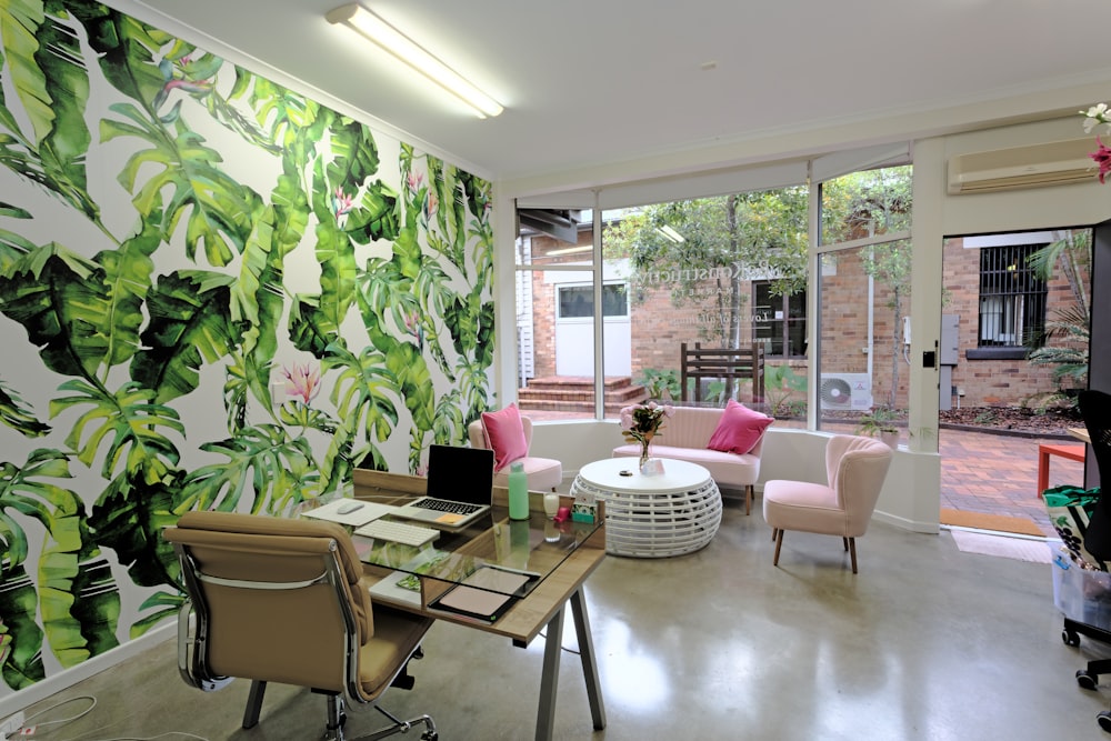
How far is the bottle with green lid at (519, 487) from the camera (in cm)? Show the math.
Edge pixels: (517, 460), (519, 521)
Physical span ≈ 25.4 cm
Span in pixels = √((519 − 517)² + (521 − 460)²) = 61 px
Focal length ≈ 540 px
Distance = focal length × physical span / span in pixels = 540 × 25.4 / 61 = 224.9 cm
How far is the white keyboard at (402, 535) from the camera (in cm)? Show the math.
Edge pixels: (361, 526), (436, 539)
Physical span ≈ 29.6 cm
Span in pixels = √((436 − 361)² + (539 − 526)²) = 76 px
Distance = focal length × physical span / span in pixels = 540 × 29.6 / 76 = 210.3 cm
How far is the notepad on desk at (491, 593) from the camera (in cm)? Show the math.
Edge pixels: (429, 606), (539, 577)
Physical span ≈ 37.1 cm
Span in pixels = √((539 − 429)² + (606 − 577)²) = 114 px
Distance = focal length × physical span / span in pixels = 540 × 37.1 / 114 = 175.7 cm
